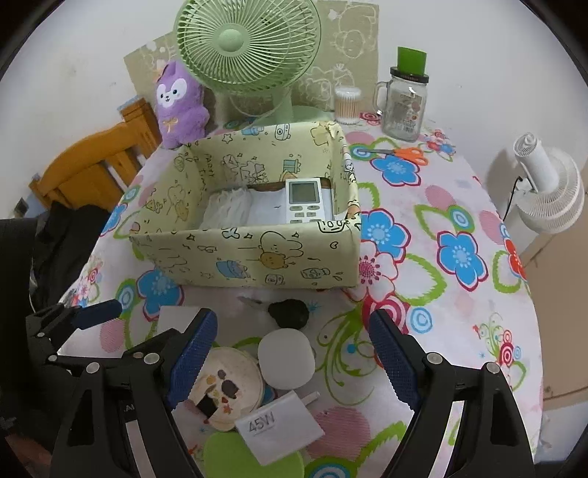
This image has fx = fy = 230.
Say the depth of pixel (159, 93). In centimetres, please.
roughly 34.6 cm
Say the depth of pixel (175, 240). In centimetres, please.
roughly 15.8 cm
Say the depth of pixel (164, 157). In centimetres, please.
roughly 43.2 cm
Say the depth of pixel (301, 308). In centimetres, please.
roughly 21.0 cm
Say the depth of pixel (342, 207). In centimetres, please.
roughly 18.5 cm
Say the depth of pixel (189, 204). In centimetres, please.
roughly 25.2 cm
